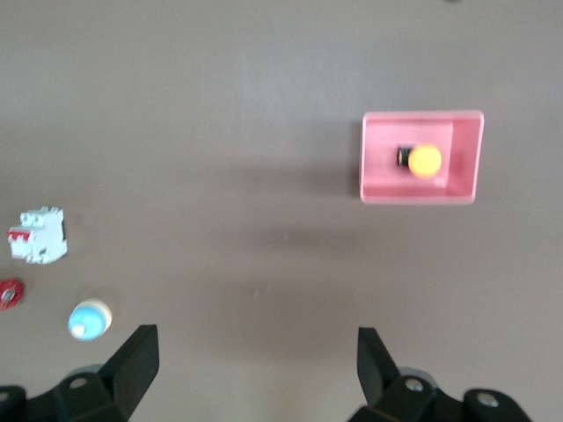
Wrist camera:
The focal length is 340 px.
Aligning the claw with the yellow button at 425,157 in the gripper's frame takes 18.4 centimeters to the right and 9.6 centimeters up.
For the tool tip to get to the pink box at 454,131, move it 25.2 centimeters to the right, 13.6 centimeters up and 32.4 centimeters forward.
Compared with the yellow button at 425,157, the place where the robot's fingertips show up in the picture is lower.
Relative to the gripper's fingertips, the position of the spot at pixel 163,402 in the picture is lower.
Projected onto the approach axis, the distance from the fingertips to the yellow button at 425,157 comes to 25.7 centimeters.
